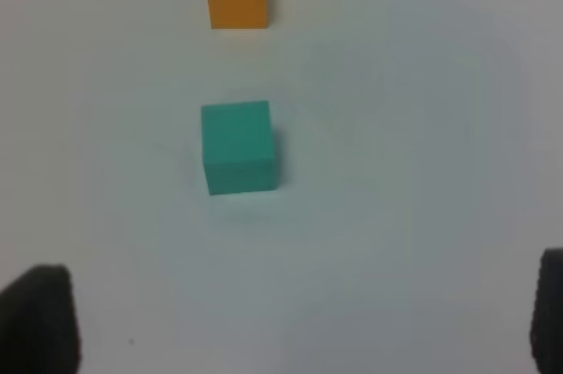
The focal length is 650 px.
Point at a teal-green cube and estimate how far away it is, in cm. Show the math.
Pixel: (239, 150)
Opposite edges: (235, 103), (242, 192)
Size in the image = √((242 − 235)² + (192 − 103)²) = 89 px
Real size ≈ 5.4 cm
Distance from the camera = focal length × real size / size in the image = 650 × 5.4 / 89 = 39.4 cm
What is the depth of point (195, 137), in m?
0.422
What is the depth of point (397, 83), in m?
0.450
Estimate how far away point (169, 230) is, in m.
0.384
